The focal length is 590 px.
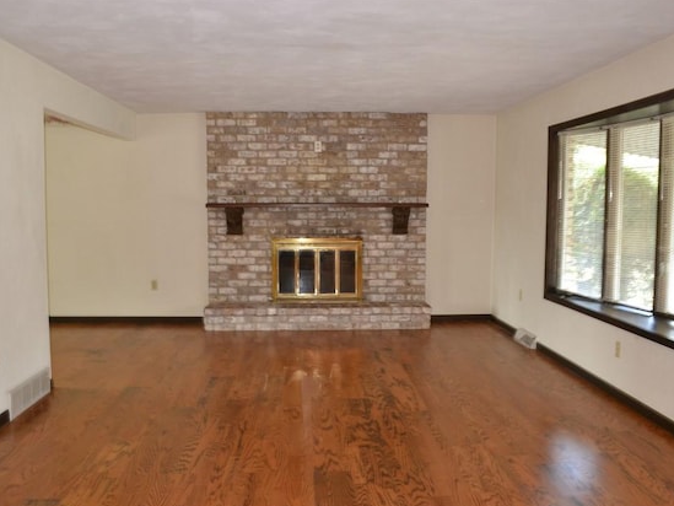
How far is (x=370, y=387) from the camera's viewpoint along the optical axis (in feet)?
13.8

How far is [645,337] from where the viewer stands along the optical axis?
12.0 ft

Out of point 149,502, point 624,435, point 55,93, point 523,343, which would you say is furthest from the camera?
point 523,343

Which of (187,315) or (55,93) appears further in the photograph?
(187,315)

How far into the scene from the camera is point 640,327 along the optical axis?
146 inches

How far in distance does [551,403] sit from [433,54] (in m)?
2.40

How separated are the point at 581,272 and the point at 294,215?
117 inches

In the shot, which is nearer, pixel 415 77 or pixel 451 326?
pixel 415 77

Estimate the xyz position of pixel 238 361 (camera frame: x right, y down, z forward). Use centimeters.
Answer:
(-81, 90, 487)

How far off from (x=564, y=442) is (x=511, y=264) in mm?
3005

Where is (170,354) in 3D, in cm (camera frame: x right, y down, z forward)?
(-145, 88, 511)

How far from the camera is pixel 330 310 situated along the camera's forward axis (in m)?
6.13

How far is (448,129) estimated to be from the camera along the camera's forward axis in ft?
21.3

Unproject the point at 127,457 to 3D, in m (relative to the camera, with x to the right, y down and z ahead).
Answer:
(-1.08, 1.05, 3.02)

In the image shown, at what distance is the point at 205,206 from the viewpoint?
6.34 metres

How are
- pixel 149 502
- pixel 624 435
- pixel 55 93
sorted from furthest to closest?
1. pixel 55 93
2. pixel 624 435
3. pixel 149 502

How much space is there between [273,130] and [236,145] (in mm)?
423

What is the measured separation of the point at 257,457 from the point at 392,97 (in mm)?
3489

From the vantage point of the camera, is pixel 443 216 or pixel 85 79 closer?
pixel 85 79

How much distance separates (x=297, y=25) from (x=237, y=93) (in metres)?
2.06

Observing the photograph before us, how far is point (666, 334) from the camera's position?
11.5 feet

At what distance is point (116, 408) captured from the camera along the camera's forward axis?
376cm

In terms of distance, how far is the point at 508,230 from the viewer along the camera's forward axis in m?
6.11
